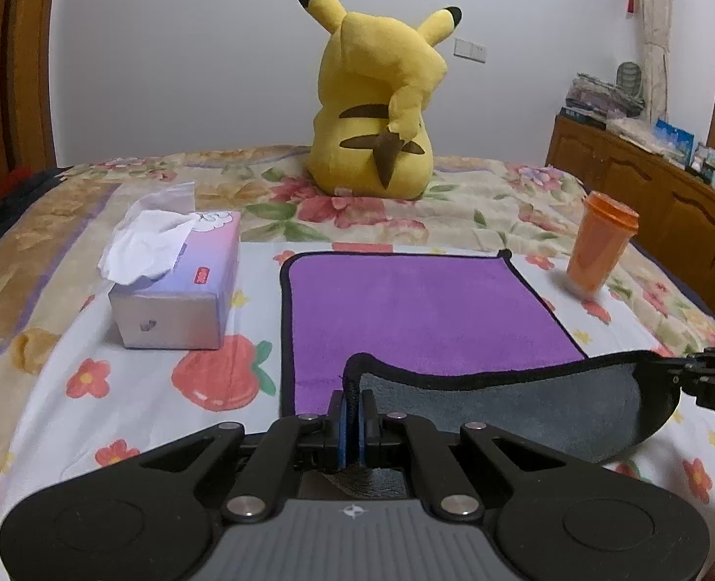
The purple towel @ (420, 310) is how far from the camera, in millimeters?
344 millimeters
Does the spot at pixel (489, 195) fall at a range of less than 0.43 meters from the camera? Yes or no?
no
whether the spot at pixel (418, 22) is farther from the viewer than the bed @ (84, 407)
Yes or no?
yes
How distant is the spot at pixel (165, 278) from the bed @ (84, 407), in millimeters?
116 millimeters
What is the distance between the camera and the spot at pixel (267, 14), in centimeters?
114.3 centimeters
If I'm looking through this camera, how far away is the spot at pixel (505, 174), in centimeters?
91.8 centimeters
